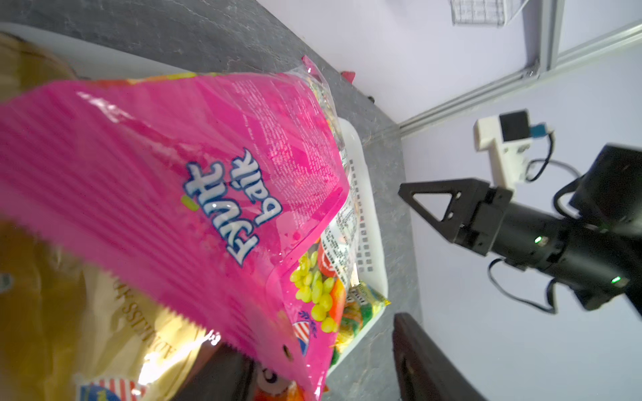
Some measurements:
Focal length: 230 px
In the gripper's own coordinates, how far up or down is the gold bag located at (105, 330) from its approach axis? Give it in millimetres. Just 18 mm down.
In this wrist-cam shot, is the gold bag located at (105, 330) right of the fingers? no
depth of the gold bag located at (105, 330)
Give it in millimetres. It's about 112 mm away.
